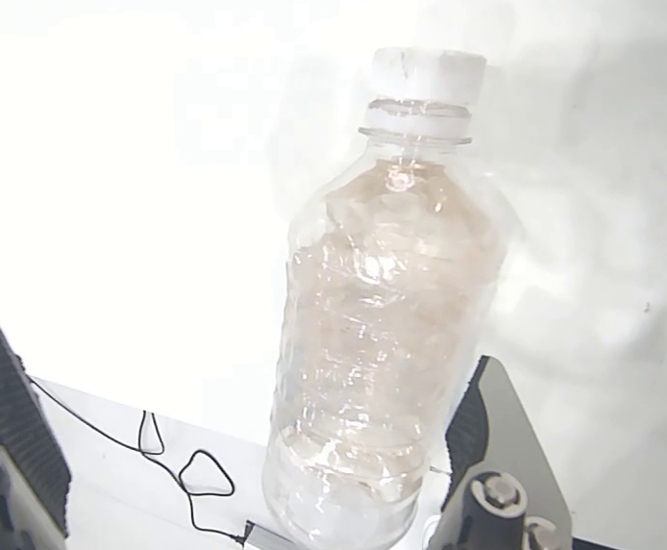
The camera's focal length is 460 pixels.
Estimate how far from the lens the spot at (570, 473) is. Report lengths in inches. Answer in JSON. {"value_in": 8.0}
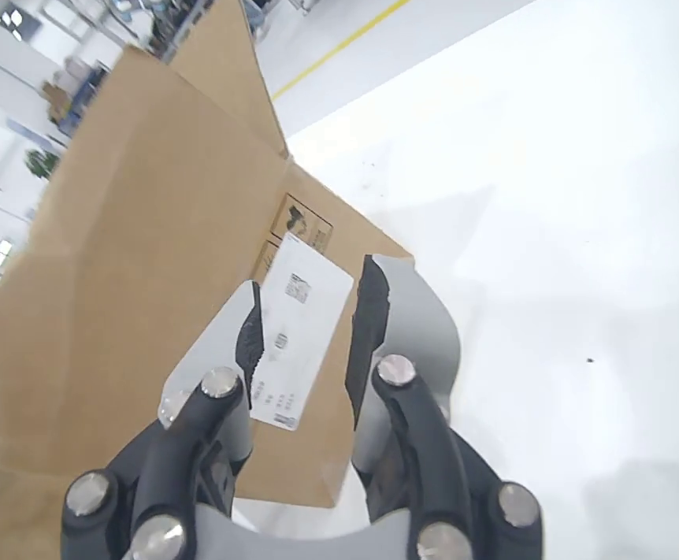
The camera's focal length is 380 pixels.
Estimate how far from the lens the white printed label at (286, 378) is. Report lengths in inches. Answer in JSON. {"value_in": 10.2}
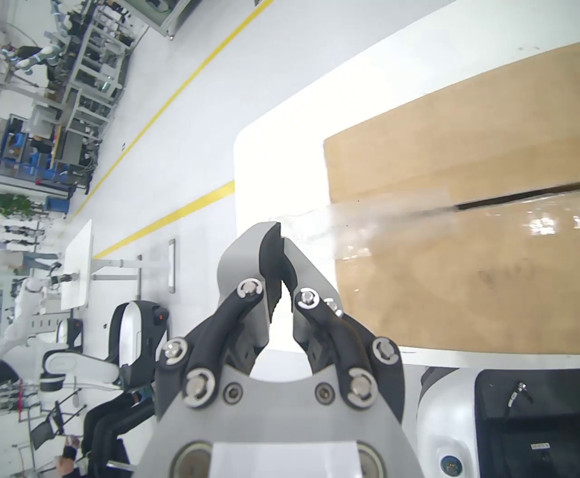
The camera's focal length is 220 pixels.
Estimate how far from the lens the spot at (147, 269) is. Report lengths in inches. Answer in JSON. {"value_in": 85.8}
